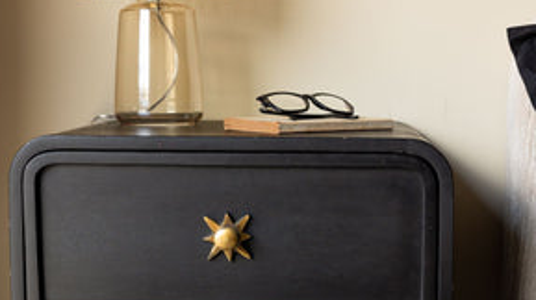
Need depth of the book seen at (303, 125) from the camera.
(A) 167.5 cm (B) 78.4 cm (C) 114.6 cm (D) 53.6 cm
A
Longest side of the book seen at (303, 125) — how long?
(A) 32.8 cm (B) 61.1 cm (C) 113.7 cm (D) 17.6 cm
D
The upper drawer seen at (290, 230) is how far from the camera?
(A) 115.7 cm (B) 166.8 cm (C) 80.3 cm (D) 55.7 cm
B
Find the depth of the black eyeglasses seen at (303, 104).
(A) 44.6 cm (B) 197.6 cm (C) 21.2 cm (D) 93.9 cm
B
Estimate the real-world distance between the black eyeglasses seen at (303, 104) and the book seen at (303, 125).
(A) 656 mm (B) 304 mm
B
